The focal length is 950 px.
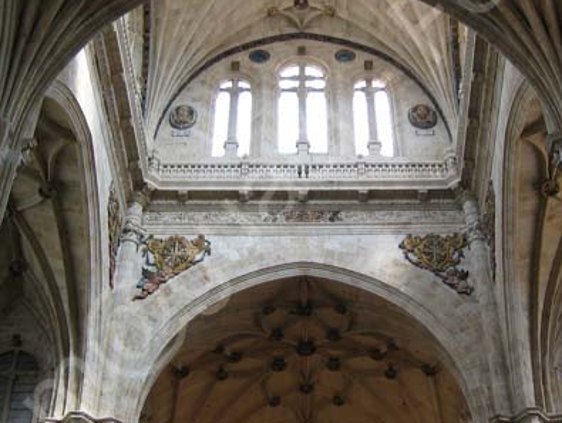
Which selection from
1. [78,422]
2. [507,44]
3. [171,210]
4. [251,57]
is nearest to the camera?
[507,44]

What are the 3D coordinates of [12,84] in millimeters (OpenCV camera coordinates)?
(-3551, -1675, 12608)

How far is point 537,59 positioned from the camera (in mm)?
13335

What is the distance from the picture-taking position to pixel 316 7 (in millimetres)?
24510

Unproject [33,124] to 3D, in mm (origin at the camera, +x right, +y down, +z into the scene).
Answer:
(-3329, -1171, 12855)

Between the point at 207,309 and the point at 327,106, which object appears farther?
the point at 327,106

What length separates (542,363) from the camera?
17638 mm

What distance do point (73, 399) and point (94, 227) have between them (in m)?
3.13

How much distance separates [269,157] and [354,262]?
3.85m

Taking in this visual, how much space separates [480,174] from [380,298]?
3.29 meters

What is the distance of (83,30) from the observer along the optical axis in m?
13.8

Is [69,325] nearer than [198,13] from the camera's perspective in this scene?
Yes

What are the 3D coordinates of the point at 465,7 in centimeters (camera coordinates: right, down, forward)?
(281, -309, 1424)

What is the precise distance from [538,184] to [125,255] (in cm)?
828

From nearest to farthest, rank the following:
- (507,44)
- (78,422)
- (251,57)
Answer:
1. (507,44)
2. (78,422)
3. (251,57)

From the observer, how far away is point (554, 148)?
1265 centimetres

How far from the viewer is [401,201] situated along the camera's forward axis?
2046 cm

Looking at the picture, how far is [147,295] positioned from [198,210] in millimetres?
2368

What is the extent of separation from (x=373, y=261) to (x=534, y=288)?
134 inches

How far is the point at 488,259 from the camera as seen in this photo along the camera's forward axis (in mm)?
19043

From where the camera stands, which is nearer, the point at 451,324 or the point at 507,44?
the point at 507,44

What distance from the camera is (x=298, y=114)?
76.4 feet

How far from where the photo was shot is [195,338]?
66.9 ft
